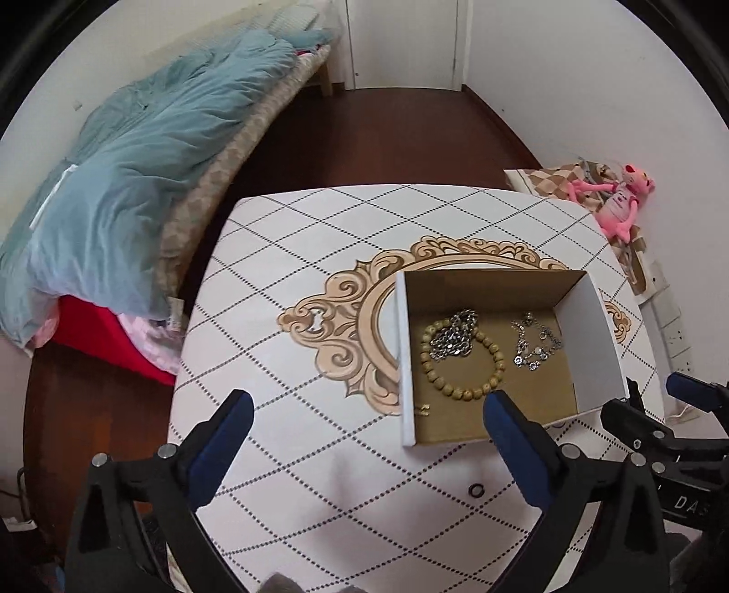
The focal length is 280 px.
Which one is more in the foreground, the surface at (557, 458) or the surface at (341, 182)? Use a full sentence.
For the surface at (557, 458) versus the surface at (341, 182), closer to the camera is the surface at (557, 458).
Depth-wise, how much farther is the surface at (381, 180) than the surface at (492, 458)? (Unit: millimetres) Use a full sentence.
Relative to the camera, the surface at (381, 180) is deeper than the surface at (492, 458) by 871 mm.
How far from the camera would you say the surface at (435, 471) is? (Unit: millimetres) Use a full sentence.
Measured from the camera, the surface at (435, 471) is 195 mm away.
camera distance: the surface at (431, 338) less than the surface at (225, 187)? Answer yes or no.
yes
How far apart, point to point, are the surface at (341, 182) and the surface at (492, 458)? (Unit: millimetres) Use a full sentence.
The distance separating the surface at (341, 182) and the surface at (492, 458) is roughly 1110 mm.
